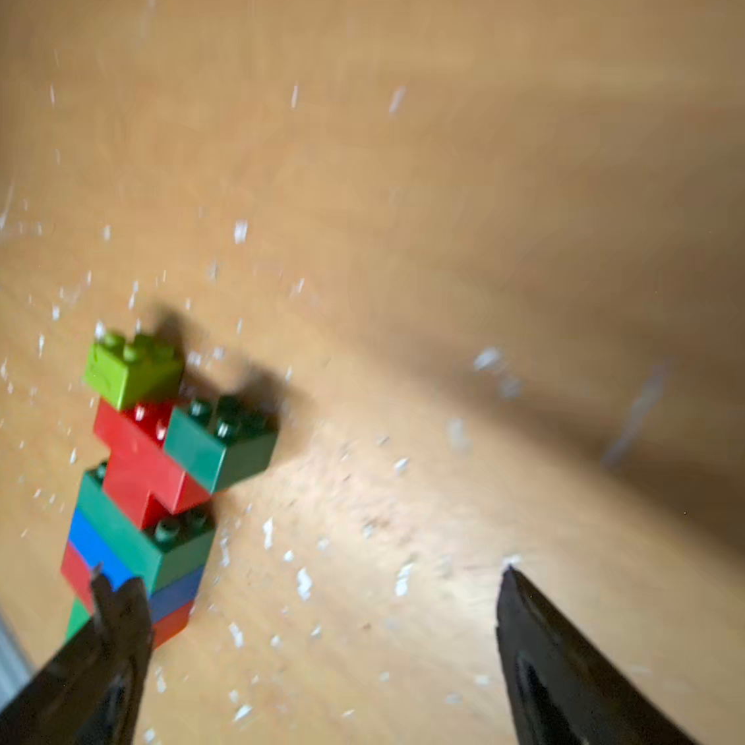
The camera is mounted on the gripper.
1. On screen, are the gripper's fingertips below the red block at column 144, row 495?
yes
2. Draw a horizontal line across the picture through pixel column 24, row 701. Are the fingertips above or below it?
above
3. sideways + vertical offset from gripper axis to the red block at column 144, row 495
7.3 cm left / 5.0 cm down
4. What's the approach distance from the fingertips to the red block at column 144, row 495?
7.9 cm
